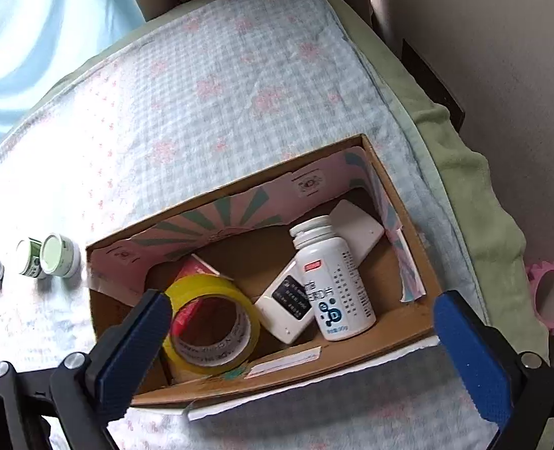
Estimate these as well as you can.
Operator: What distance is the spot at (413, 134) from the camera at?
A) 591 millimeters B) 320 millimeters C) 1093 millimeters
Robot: B)
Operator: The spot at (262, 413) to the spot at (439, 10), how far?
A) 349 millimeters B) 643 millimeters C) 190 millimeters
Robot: B)
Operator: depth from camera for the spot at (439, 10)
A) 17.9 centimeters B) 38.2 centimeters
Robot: B)
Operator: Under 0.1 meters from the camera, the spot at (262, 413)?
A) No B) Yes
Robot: A)
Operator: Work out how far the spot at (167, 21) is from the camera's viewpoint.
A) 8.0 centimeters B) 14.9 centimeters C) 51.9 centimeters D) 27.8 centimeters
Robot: C)
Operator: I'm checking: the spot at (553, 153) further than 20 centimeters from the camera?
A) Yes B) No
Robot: A)
